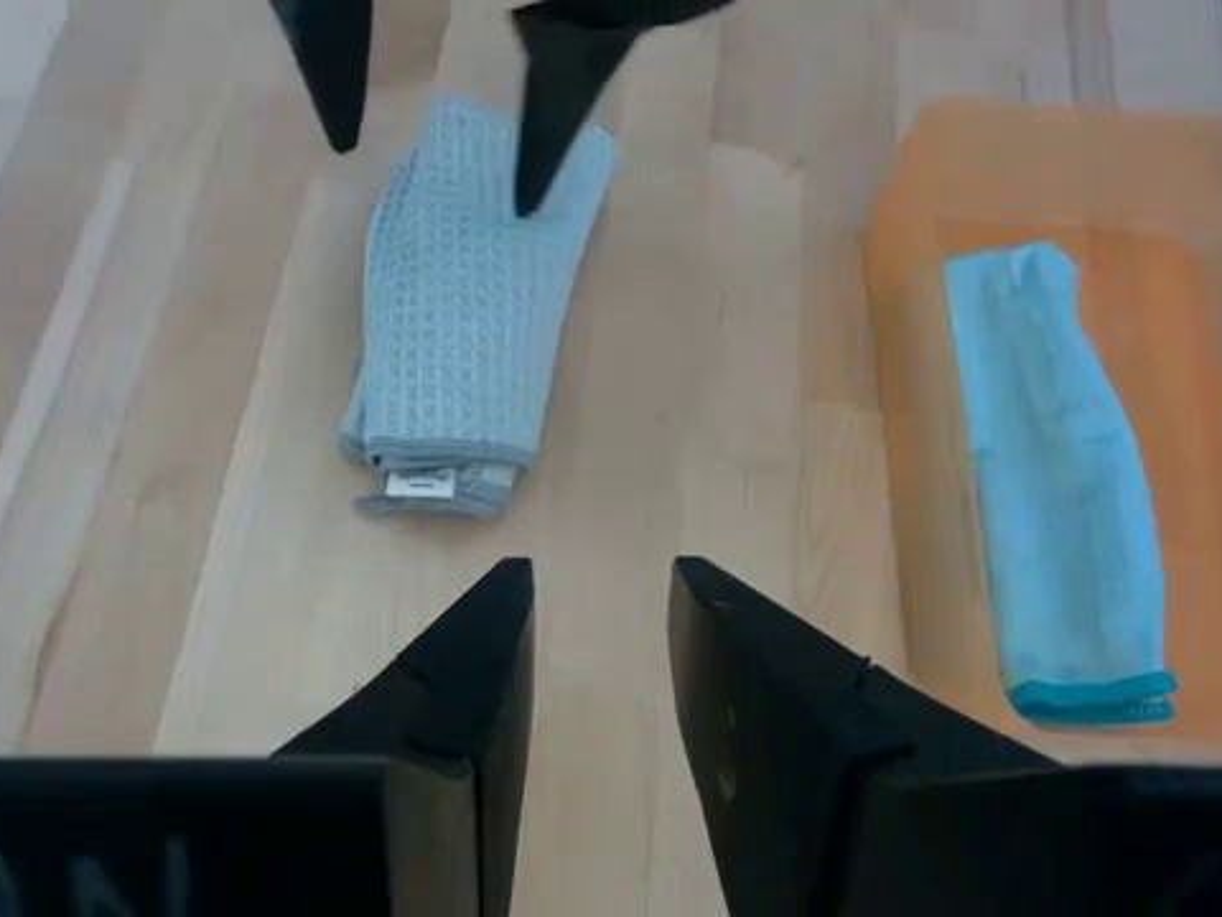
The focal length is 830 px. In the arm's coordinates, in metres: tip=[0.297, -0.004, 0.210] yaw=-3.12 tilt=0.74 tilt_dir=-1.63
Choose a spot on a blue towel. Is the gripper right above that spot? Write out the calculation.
Blue towel: at (1067, 523)
Spot straight below the gripper: (505, 738)
Gap right in the image ≈ 0.219 m
Gap up in the image ≈ 0.077 m
Image right, in the arm's axes = (cos(yaw), sin(yaw)) = (cos(-3.12), sin(-3.12)) = (-1.000, -0.022)
Image up, in the arm's axes = (-sin(yaw), cos(yaw)) = (0.022, -1.000)
Move = gap right × image right + gap up × image up = 0.219 × (-1.000, -0.022) + 0.077 × (0.022, -1.000) = (-0.217, -0.082) m
Goal = tip + move = (0.297, -0.004) + (-0.217, -0.082) = (0.080, -0.086) m
Distance to move = √((-0.217)² + (-0.082)²) = 0.232 m
Lined up (within 0.02 m)? 0.232 ≥ 0.02, so no
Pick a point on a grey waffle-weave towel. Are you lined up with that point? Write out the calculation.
Grey waffle-weave towel: at (469, 268)
Spot straight below the gripper: (505, 738)
Gap right in the image ≈ -0.018 m
Gap up in the image ≈ 0.183 m
Image right, in the arm's axes = (cos(yaw), sin(yaw)) = (cos(-3.12), sin(-3.12)) = (-1.000, -0.022)
Image up, in the arm's axes = (-sin(yaw), cos(yaw)) = (0.022, -1.000)
Move = gap right × image right + gap up × image up = -0.018 × (-1.000, -0.022) + 0.183 × (0.022, -1.000) = (0.022, -0.183) m
Goal = tip + move = (0.297, -0.004) + (0.022, -0.183) = (0.319, -0.187) m
Distance to move = √(0.022² + (-0.183)²) = 0.184 m
Lined up (within 0.02 m)? 0.184 ≥ 0.02, so no
